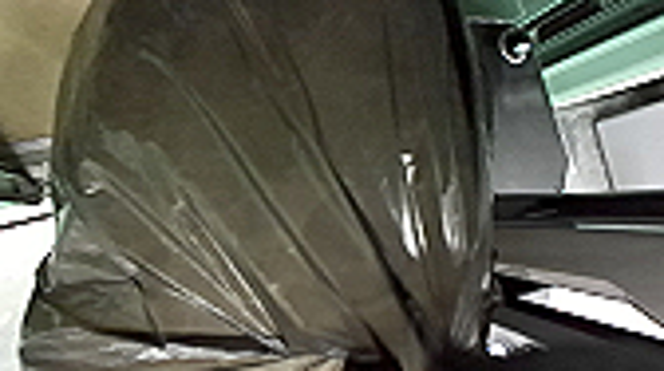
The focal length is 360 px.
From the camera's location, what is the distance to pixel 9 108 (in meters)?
0.672

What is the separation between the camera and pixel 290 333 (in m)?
0.144

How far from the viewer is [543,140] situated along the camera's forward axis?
57.8 centimetres

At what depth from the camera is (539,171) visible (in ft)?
1.869

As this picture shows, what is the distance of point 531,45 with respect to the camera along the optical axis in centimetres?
61.2

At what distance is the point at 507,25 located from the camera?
61.5cm

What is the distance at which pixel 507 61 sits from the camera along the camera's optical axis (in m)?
0.602

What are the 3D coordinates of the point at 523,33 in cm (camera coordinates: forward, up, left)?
(61.4, 26.2, -32.9)

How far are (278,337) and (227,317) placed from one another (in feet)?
0.077

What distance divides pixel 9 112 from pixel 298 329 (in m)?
0.820

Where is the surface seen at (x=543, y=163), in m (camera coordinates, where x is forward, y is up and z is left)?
(0.571, 0.035, -0.337)

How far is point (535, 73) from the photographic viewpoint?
610 mm

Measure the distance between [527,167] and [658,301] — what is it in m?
0.437

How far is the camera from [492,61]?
602 millimetres

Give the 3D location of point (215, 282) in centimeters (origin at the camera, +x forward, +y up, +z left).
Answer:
(15.0, -4.0, 4.9)
